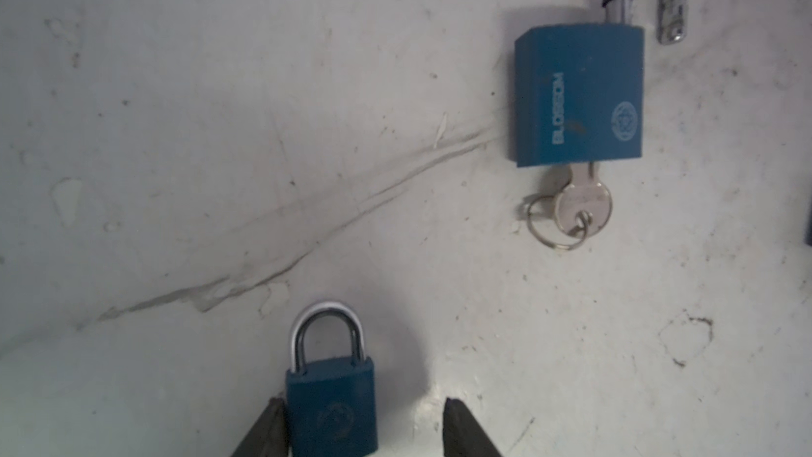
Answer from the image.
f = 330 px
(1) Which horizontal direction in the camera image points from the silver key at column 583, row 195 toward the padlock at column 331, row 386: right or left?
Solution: Left.
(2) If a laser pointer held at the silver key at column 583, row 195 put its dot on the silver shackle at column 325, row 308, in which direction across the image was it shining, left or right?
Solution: Left.
